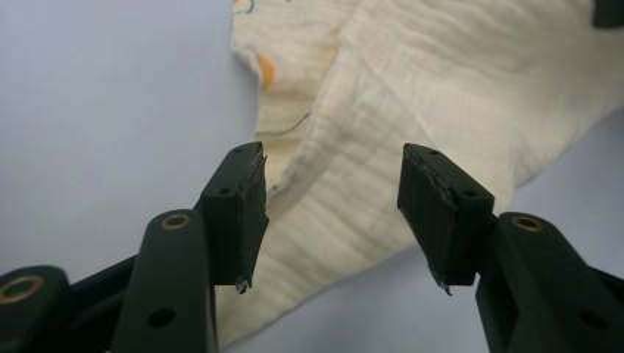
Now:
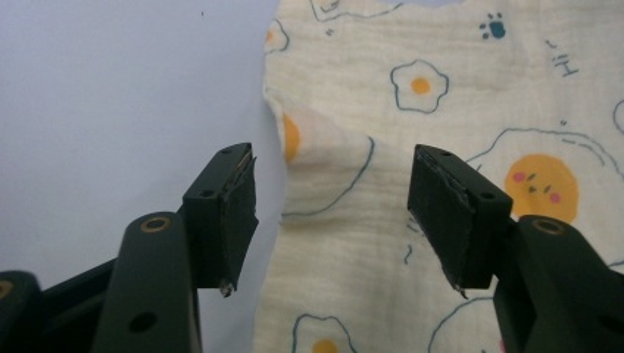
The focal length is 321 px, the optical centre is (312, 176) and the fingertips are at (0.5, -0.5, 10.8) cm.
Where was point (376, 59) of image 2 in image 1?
[327, 22]
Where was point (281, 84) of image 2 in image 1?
[248, 41]
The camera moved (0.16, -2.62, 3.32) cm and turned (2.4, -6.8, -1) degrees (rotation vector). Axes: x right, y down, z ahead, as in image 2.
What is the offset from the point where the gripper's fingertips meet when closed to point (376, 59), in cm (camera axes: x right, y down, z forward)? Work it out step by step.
Match in image 1: (327, 22)
Lens distortion: small
Corrected for the turn = (327, 22) rotated by (-2.4, 6.8, 1) degrees = (367, 37)
Parallax in y = 37 − 59 = -22 px
Pixels from centre = 37 − 176 = -139 px
Depth = (focal length × move down − pixels from centre × move ahead) / parallax = (321 × (-2.62) − (-139) × 3.32) / (-22) = (-841.02 − (-461.48)) / (-22) = -379.54 / (-22) = 17.3 cm
Right of the camera = (x − centre x) × depth / focal length = (376 − 312) × 17.3 / 321 = 3.4 cm
Down from the camera = (y − centre y) × depth / focal length = (59 − 176) × 17.3 / 321 = -6.3 cm
Offset = (right, down, depth) − fingertips = (3.4, -6.3, 17.3) − (0.5, -0.5, 10.8) = (2.9, -5.8, 6.5) cm
Would the fingertips close on that exact spot? no
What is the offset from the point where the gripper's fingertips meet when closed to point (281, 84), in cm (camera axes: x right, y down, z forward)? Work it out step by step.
Match in image 1: (248, 41)
Lens distortion: small
Corrected for the turn = (248, 41) rotated by (-2.4, 6.8, 1) degrees = (290, 58)
Parallax in y = 58 − 84 = -26 px
Pixels from centre = 58 − 176 = -118 px
Depth = (focal length × move down − pixels from centre × move ahead) / parallax = (321 × (-2.62) − (-118) × 3.32) / (-26) = (-841.02 − (-391.76)) / (-26) = -449.26 / (-26) = 17.3 cm
Right of the camera = (x − centre x) × depth / focal length = (281 − 312) × 17.3 / 321 = -1.7 cm
Down from the camera = (y − centre y) × depth / focal length = (84 − 176) × 17.3 / 321 = -5.0 cm
Offset = (right, down, depth) − fingertips = (-1.7, -5.0, 17.3) − (0.5, -0.5, 10.8) = (-2.2, -4.5, 6.5) cm
Would the fingertips close on that exact spot? no
